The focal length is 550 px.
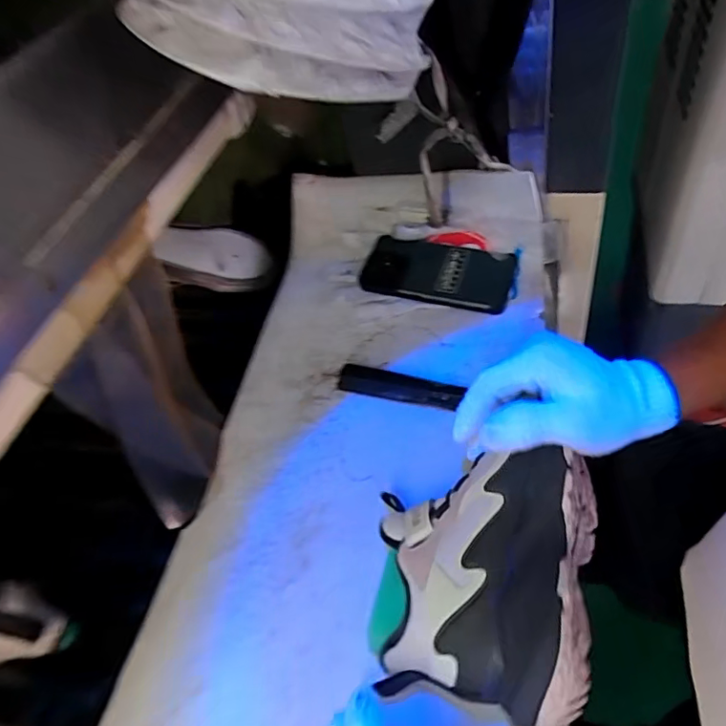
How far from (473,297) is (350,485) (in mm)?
227

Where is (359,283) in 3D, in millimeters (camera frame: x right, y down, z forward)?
(2, -93, 616)

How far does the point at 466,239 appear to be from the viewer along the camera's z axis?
61.1 centimetres

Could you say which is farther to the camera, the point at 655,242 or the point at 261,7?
the point at 655,242

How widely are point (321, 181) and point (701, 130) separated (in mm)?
473

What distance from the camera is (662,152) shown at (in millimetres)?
718

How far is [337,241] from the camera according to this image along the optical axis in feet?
2.141

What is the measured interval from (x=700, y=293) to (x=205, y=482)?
2.334 ft

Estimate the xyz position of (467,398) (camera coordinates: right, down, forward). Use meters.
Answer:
(0.079, 0.024, 0.391)

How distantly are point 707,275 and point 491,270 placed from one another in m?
0.383

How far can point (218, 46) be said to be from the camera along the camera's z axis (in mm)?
336

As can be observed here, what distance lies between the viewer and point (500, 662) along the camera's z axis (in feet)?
1.058

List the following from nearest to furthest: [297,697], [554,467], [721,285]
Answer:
[554,467], [297,697], [721,285]

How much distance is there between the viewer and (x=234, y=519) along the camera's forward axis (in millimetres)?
488

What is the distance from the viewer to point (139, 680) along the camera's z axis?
441 mm

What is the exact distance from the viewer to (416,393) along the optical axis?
20.17 inches

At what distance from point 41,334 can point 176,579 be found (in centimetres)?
22.9

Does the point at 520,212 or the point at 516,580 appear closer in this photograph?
the point at 516,580

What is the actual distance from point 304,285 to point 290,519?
0.272 m

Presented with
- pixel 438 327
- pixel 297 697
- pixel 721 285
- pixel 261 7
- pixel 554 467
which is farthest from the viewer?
pixel 721 285

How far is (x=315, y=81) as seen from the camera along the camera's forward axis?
0.354m

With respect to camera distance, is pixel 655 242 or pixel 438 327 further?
pixel 655 242

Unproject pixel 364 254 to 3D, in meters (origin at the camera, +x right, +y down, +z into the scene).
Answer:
(0.007, -0.132, 0.647)
